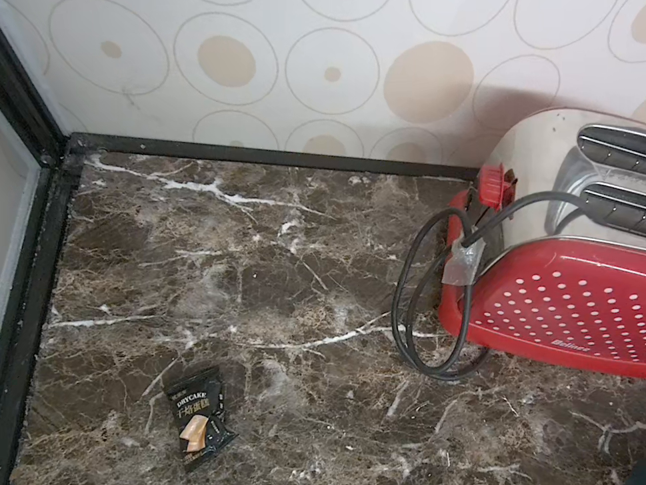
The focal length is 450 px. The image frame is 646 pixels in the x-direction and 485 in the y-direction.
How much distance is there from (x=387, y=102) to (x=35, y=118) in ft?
1.280

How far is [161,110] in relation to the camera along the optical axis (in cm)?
58.3

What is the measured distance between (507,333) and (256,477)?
289 mm

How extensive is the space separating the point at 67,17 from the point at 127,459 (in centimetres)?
39.4

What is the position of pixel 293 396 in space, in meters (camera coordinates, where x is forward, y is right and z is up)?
(0.450, -0.029, -0.148)

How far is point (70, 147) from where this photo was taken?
59.7cm

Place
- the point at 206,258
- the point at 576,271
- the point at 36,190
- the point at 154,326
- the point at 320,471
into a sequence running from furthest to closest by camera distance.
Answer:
1. the point at 36,190
2. the point at 206,258
3. the point at 154,326
4. the point at 320,471
5. the point at 576,271

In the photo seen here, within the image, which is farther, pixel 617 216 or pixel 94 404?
pixel 94 404

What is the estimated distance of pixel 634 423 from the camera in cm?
45.7

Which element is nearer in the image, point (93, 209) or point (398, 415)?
point (398, 415)

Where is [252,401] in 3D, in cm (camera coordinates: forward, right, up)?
(44.6, -6.9, -15.1)

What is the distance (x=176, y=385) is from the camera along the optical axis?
444mm

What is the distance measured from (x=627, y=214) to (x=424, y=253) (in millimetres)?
225

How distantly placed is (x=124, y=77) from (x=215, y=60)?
10.3 centimetres

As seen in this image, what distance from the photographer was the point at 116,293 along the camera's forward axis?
0.493 meters

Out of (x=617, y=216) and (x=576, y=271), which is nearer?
(x=576, y=271)

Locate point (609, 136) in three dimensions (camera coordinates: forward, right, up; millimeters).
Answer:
(393, 262, 90)

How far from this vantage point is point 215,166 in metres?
0.579

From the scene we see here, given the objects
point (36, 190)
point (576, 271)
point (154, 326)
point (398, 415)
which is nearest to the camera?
point (576, 271)

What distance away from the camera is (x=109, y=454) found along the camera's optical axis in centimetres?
41.7

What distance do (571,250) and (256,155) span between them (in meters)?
0.400

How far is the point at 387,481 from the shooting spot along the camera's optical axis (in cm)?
41.5

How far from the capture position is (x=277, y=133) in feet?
1.991
